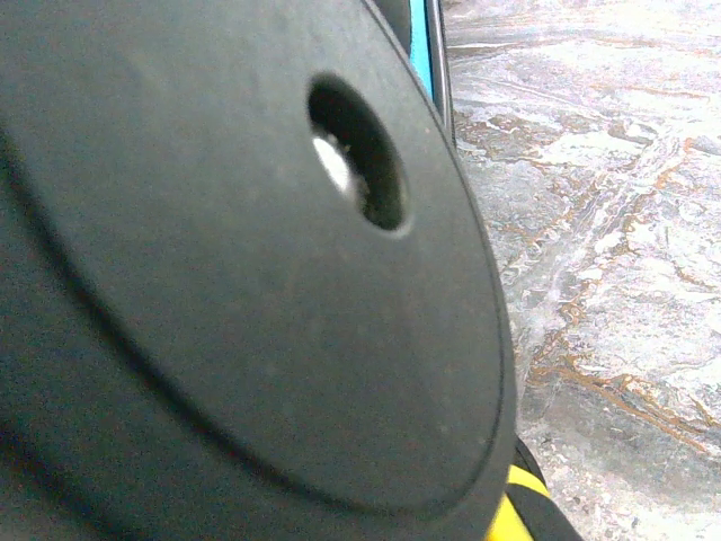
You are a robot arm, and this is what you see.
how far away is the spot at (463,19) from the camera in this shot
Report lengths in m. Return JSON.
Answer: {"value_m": 0.396}
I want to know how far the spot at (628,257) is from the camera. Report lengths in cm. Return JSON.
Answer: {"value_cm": 21.4}
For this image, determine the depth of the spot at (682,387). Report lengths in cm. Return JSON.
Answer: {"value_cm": 17.4}
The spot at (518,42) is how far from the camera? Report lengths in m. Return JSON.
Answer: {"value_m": 0.351}
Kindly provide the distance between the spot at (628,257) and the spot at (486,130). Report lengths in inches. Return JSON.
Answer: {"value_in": 5.1}
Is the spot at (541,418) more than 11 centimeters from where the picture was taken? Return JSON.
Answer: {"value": true}
